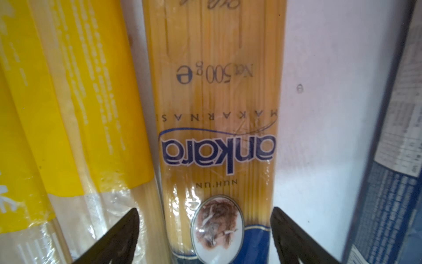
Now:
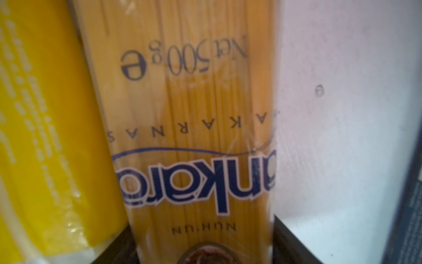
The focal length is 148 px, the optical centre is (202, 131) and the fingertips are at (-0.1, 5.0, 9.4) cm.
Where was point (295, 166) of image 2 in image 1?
[281, 145]
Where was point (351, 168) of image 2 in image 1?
[323, 149]
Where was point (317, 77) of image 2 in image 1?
[298, 78]
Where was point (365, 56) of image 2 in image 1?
[334, 64]
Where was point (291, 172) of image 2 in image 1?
[278, 150]
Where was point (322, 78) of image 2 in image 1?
[302, 79]
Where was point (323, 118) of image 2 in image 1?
[302, 109]
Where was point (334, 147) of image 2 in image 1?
[310, 132]
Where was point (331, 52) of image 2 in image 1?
[309, 60]
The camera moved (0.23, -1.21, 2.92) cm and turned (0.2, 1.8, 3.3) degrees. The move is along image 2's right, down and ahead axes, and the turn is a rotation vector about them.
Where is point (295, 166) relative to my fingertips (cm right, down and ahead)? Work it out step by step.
Same point in image 1: (281, 145)
Lens distortion: small
Without the rotation = (281, 145) rotated by (-0.2, -1.8, -3.3) degrees = (276, 141)
Disparity in y = 141 - 166 = -25 px
Pixels from centre = 141 - 131 = 10 px
Depth = (focal length × move down - pixels from centre × move ahead) / disparity = (148 × (-1.21) - 10 × 2.92) / (-25) = (-179.08 - 29.2) / (-25) = -208.28 / (-25) = 8.3 cm
Right of the camera ≈ 5.3 cm
Down from the camera ≈ 1.8 cm
From the fingertips = (right, down, depth) - fingertips = (5.3, 1.8, 8.3) - (-0.1, 5.0, 9.4) = (5.4, -3.2, -1.1) cm
Is that point where the fingertips would close? no
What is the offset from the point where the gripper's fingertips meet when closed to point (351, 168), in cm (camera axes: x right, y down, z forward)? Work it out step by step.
Same point in image 1: (323, 149)
Lens distortion: small
Without the rotation = (323, 149) rotated by (-0.2, -1.8, -3.3) degrees = (316, 142)
Disparity in x = 316 - 351 = -35 px
Pixels from centre = 316 - 202 = 114 px
Depth = (focal length × move right - pixels from centre × move ahead) / disparity = (148 × 0.23 - 114 × 2.92) / (-35) = (34.04 - 332.88) / (-35) = -298.84 / (-35) = 8.5 cm
Right of the camera = (x - centre x) × depth / focal length = (351 - 202) × 8.5 / 148 = 8.6 cm
Down from the camera = (y - centre y) × depth / focal length = (168 - 131) × 8.5 / 148 = 2.1 cm
From the fingertips = (right, down, depth) - fingertips = (8.6, 2.1, 8.5) - (-0.1, 5.0, 9.4) = (8.7, -2.9, -0.9) cm
Is that point where the fingertips would close? no
